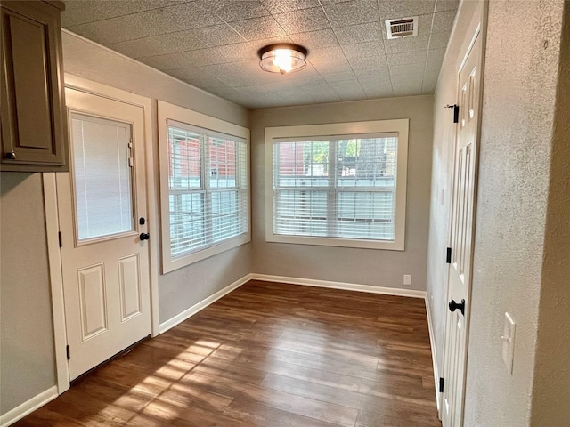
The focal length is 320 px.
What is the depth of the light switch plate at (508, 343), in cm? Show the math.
Opposite edges: (509, 314), (506, 368)
Real size ~ 12.9 cm
Size in the image = sqrt((509 - 506)**2 + (368 - 314)**2) = 54 px
Depth = focal length * real size / size in the image = 320 * 12.9 / 54 = 76.4 cm
